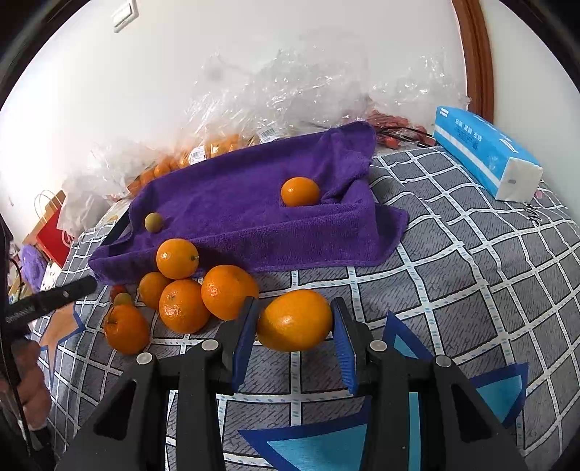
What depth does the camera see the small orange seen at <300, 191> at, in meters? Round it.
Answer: roughly 0.20 meters
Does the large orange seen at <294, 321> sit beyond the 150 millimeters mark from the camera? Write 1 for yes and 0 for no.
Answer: 0
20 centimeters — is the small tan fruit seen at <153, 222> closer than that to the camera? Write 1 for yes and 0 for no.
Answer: 0
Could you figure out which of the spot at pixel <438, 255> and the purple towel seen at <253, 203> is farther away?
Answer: the purple towel seen at <253, 203>
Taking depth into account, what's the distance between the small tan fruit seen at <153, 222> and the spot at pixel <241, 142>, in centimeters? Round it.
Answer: roughly 21 centimeters
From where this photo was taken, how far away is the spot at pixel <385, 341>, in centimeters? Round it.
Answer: roughly 11 centimeters
